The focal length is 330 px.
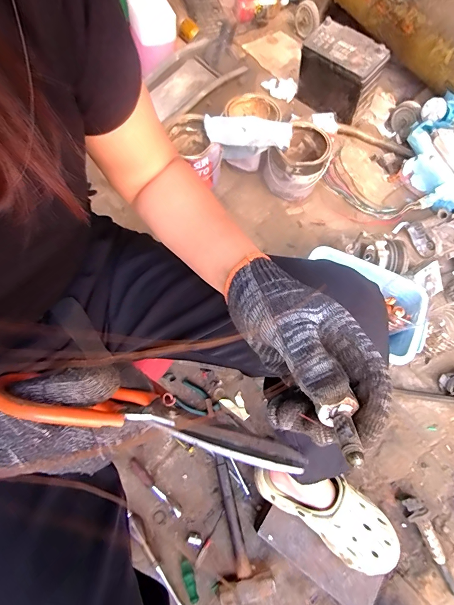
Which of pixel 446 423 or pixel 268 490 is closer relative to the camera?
pixel 268 490

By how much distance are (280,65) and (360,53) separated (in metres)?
0.388

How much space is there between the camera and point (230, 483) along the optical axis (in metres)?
0.655

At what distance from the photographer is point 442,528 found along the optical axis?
2.147 feet

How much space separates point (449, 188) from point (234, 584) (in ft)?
3.526

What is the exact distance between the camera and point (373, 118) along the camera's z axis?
1.124 metres

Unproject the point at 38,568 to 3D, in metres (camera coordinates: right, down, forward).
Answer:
(-0.161, 0.228, 0.282)

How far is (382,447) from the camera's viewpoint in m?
0.714

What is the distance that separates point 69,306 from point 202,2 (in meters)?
1.577

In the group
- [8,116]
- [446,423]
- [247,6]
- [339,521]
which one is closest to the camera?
[8,116]

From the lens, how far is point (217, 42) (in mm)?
991

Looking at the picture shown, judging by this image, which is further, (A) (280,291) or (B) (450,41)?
(B) (450,41)

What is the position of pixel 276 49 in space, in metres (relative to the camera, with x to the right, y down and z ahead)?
(0.190, -0.967, 1.257)

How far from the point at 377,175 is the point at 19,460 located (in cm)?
113.6

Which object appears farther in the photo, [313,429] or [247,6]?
[247,6]

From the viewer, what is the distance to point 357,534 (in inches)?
21.42

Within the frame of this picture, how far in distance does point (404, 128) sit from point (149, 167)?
3.589 ft

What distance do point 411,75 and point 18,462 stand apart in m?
1.553

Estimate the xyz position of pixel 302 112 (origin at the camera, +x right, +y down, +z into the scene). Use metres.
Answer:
(0.267, -0.672, 1.161)

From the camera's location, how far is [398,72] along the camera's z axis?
3.922 ft

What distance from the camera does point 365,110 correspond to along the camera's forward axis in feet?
3.575

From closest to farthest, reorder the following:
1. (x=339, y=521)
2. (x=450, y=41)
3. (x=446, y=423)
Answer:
(x=339, y=521)
(x=446, y=423)
(x=450, y=41)

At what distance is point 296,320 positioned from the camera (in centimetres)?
21.6
